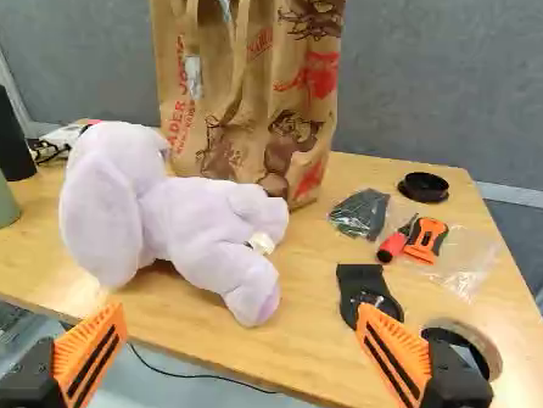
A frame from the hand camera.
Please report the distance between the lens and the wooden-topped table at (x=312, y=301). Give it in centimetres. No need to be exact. 37 cm
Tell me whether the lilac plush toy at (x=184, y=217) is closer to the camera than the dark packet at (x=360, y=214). yes
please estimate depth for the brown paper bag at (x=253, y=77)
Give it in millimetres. 454 mm
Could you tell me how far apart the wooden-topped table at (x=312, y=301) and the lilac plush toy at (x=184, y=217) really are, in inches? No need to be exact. 8 in
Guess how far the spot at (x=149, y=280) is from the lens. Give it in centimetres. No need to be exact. 37 cm
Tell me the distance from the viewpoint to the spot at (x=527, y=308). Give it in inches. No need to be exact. 15 in
